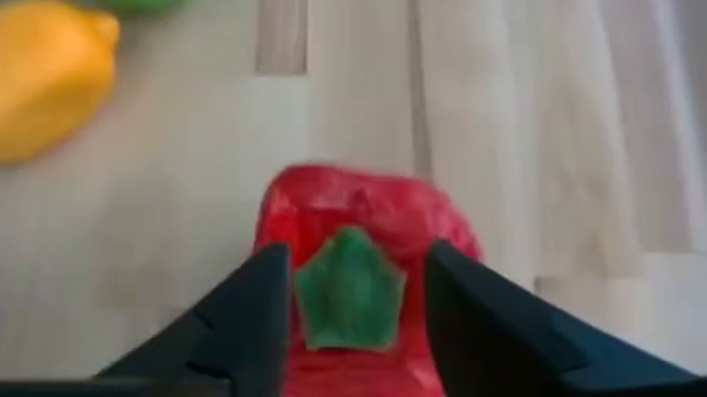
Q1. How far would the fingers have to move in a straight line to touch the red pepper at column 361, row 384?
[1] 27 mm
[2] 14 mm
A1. 1

